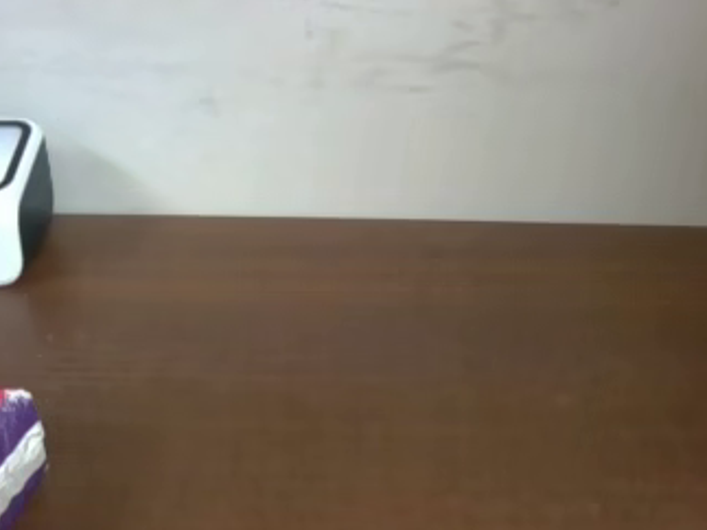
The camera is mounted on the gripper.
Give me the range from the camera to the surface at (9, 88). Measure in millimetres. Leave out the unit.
577
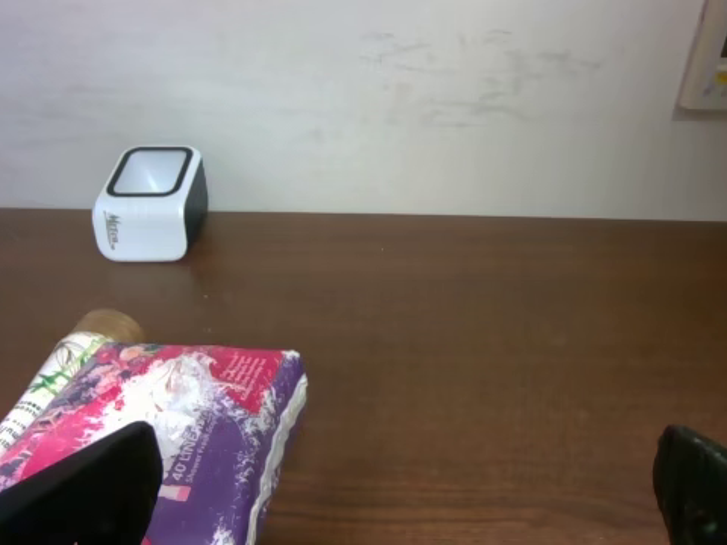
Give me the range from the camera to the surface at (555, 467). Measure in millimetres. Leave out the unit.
291
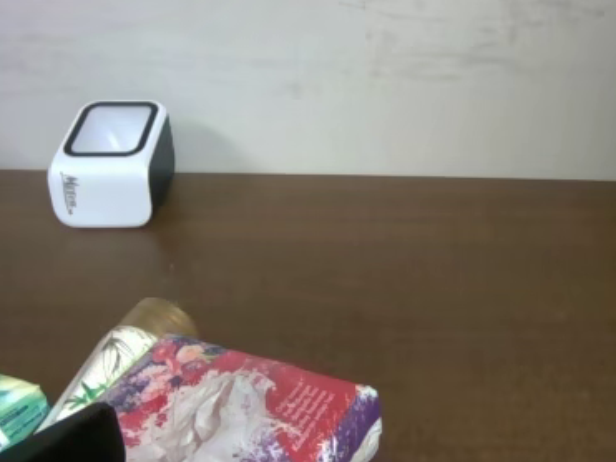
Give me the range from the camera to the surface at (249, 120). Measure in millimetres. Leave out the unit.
619
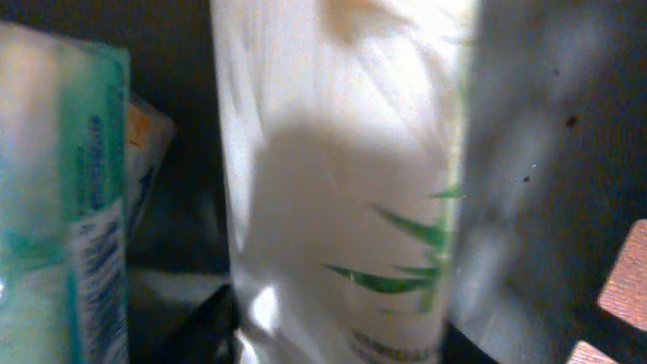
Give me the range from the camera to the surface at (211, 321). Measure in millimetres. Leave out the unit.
74
